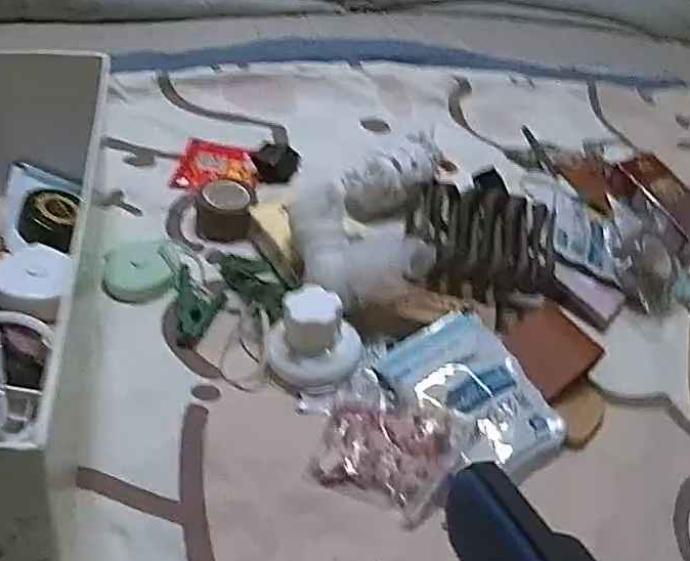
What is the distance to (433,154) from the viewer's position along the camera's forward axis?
44.8 cm

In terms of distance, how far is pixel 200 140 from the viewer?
0.49m

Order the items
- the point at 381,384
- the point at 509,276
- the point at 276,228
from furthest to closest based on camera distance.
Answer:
the point at 276,228
the point at 509,276
the point at 381,384

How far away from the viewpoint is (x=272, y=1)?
0.77 m

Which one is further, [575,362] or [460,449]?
[575,362]

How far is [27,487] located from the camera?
16.1 cm

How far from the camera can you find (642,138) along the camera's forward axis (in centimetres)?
59.5

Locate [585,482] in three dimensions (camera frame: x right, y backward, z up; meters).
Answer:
(0.126, -0.291, -0.098)

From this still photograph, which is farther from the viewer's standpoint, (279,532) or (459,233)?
(459,233)

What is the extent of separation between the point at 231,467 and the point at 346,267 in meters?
0.12

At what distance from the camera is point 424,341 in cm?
32.8

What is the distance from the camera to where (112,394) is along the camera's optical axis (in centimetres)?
29.6

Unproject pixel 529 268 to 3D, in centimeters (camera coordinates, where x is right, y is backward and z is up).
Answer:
(10.7, -35.0, 0.7)

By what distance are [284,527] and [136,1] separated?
2.271 feet

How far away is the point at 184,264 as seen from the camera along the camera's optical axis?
1.170 ft

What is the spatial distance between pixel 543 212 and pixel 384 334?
0.389ft

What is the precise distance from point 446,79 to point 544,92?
0.10m

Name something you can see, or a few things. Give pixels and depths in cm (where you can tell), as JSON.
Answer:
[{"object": "blue-white packet", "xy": [476, 396], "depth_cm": 30.3}, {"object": "white box", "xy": [74, 244]}, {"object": "white jar", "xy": [312, 341], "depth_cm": 30.8}]
